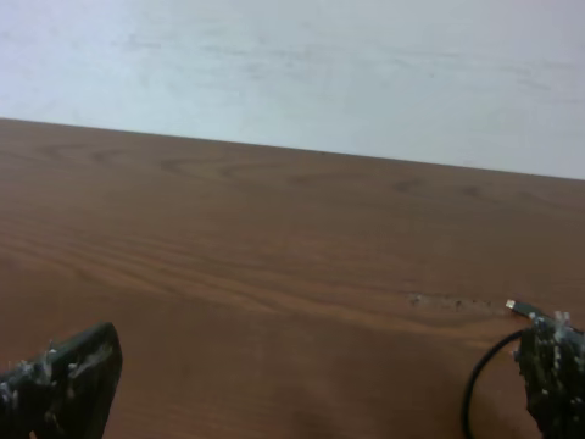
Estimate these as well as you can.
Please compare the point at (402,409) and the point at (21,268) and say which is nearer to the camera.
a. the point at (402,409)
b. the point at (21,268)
a. the point at (402,409)
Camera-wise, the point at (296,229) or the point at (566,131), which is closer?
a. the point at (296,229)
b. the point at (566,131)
a. the point at (296,229)
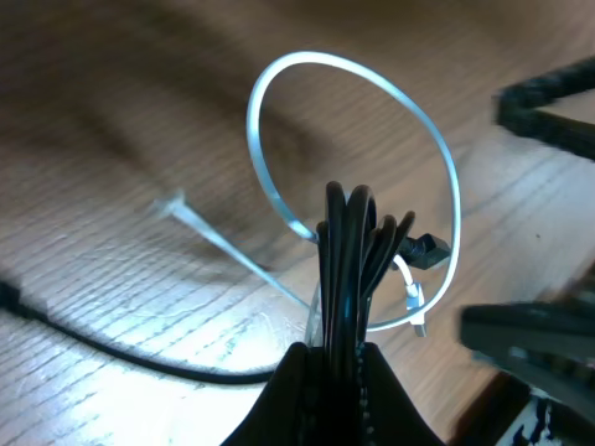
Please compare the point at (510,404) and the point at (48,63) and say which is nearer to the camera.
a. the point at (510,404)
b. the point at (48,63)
b. the point at (48,63)
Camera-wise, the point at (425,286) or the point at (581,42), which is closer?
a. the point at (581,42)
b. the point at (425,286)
b. the point at (425,286)
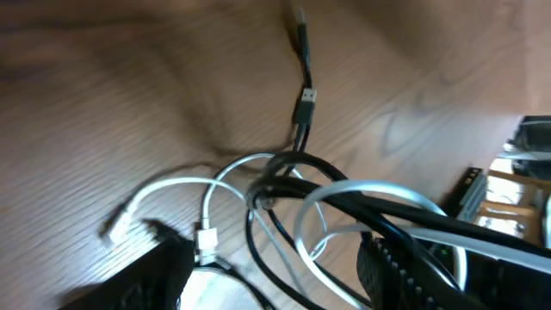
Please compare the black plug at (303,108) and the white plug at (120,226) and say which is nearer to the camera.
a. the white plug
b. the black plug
a. the white plug
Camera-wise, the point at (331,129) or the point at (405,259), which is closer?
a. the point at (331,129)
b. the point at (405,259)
b. the point at (405,259)
